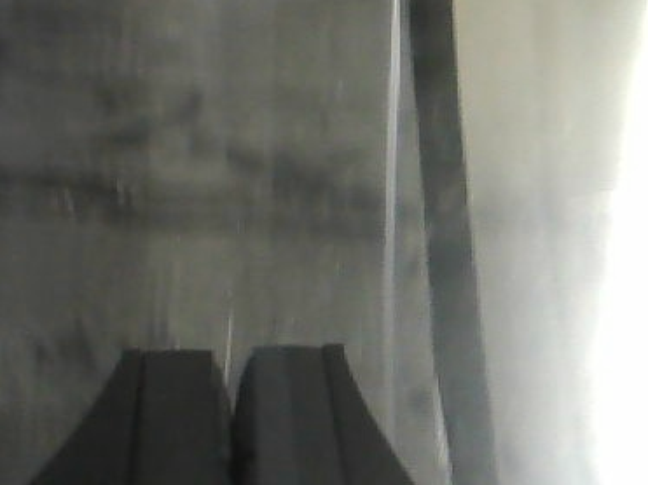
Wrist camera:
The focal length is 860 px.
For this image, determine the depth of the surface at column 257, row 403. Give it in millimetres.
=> I'd estimate 94 millimetres.
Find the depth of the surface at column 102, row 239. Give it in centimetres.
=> About 29.8 centimetres from the camera.
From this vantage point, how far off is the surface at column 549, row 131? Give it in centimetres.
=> Depth: 32.6 centimetres.
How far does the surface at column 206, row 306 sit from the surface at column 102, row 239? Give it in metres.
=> It comes to 0.045 metres.
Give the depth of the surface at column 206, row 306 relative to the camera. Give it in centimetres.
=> That's 29.3 centimetres.
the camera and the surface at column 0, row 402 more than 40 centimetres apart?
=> no
